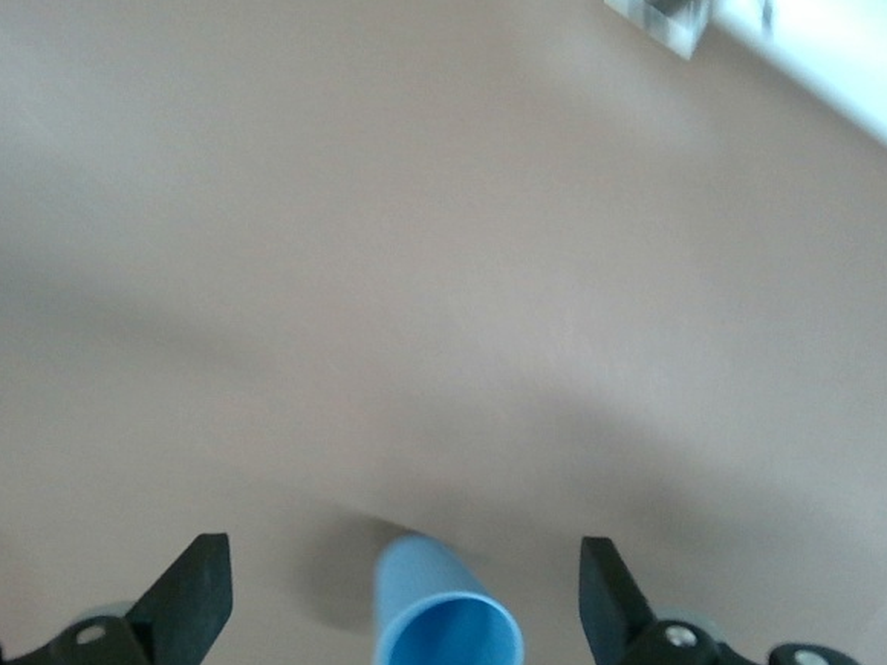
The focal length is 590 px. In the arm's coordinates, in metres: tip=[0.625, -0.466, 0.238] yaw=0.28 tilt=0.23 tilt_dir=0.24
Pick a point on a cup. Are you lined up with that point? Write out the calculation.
Cup: at (465, 655)
Spot straight below the gripper: (345, 410)
Error right in the image ≈ 0.065 m
Error up in the image ≈ -0.150 m
Image right, in the arm's axes = (cos(yaw), sin(yaw)) = (cos(0.28), sin(0.28)) = (0.961, 0.276)
Image up, in the arm's axes = (-sin(yaw), cos(yaw)) = (-0.276, 0.961)
Move = error right * image right + error up * image up = 0.065 * (0.961, 0.276) + (-0.150) * (-0.276, 0.961) = (0.104, -0.126) m
Target = tip + move = (0.625, -0.466) + (0.104, -0.126) = (0.729, -0.592) m
Length of the move = sqrt(0.104^2 + (-0.126)^2) = 0.163 m
Lined up (within 0.02 m)? 0.163 >= 0.02, so no
